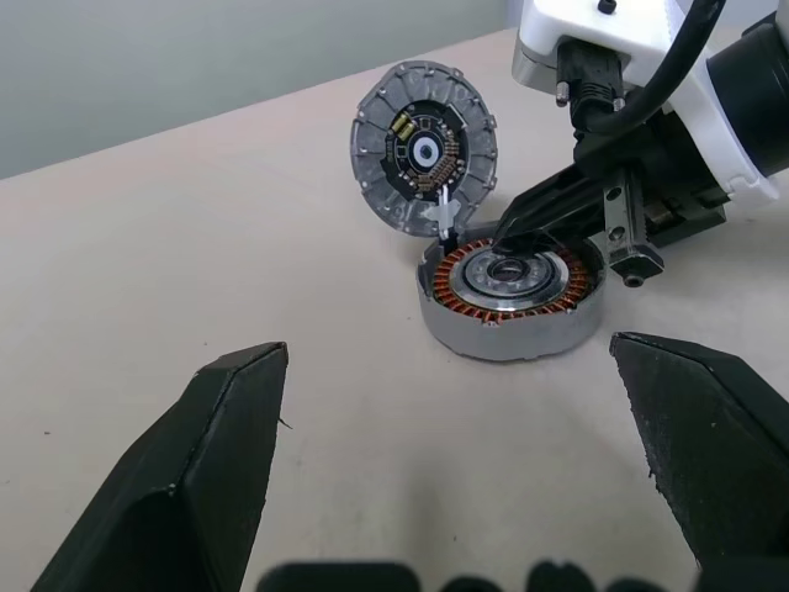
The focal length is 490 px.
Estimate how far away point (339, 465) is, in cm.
17.4
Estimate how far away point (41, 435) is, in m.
0.205
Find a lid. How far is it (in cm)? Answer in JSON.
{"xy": [423, 136], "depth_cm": 22.7}
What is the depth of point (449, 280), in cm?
21.8
